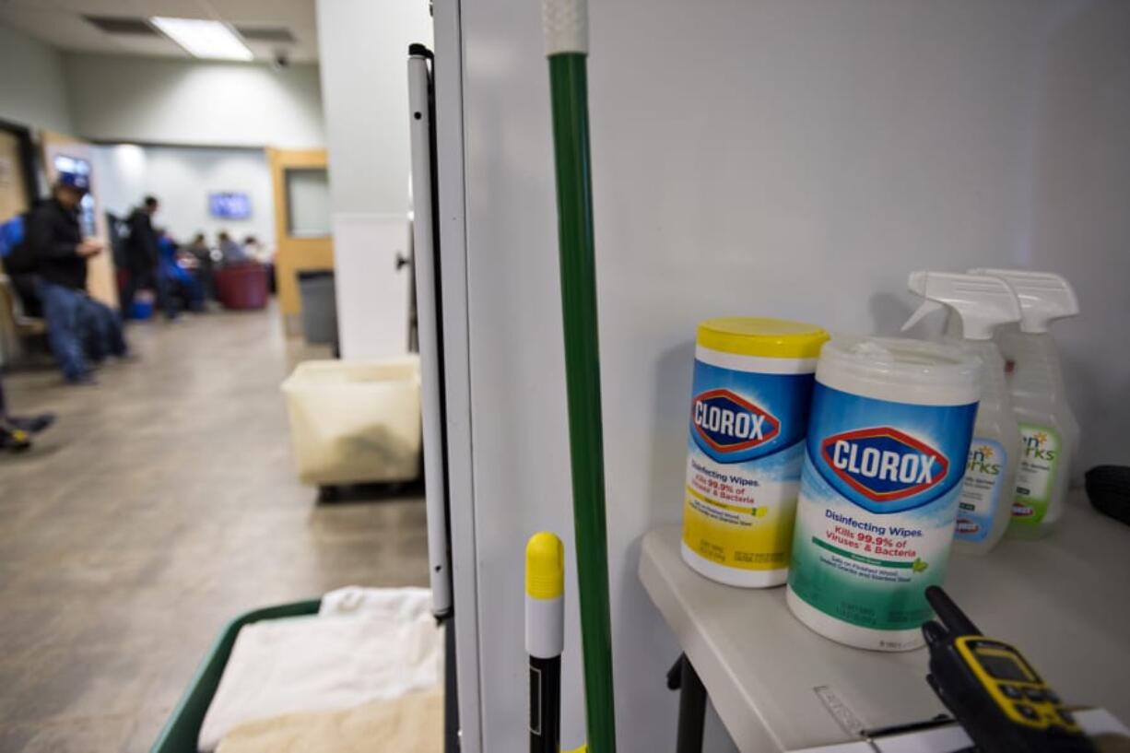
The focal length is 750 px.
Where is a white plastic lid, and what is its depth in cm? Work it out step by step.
Location: (900, 370)
Edge pixels: (818, 360), (980, 380)
Size in pixels = sqrt((980 - 818)**2 + (380 - 360)**2) = 163 px
Physical size ~ 12.3 cm
Distance = focal length * physical size / size in pixels = 750 * 12.3 / 163 = 56.6 cm
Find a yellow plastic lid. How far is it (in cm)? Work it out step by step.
Location: (761, 337)
Edge pixels: (699, 333), (826, 340)
Size in pixels = sqrt((826 - 699)**2 + (340 - 333)**2) = 127 px
Physical size ~ 10.8 cm
Distance = focal length * physical size / size in pixels = 750 * 10.8 / 127 = 63.8 cm
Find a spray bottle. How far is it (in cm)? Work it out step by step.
Location: (991, 409)
Edge pixels: (969, 276), (994, 545)
Size in pixels = sqrt((994 - 969)**2 + (545 - 276)**2) = 270 px
Physical size ~ 25.7 cm
Distance = focal length * physical size / size in pixels = 750 * 25.7 / 270 = 71.4 cm
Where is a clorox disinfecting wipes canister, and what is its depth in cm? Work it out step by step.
Location: (880, 488)
Edge pixels: (851, 643), (908, 340)
Size in pixels = sqrt((908 - 851)**2 + (643 - 340)**2) = 308 px
Physical size ~ 23.7 cm
Distance = focal length * physical size / size in pixels = 750 * 23.7 / 308 = 57.7 cm
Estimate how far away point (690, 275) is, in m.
0.778
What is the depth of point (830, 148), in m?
0.787
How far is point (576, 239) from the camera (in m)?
0.522
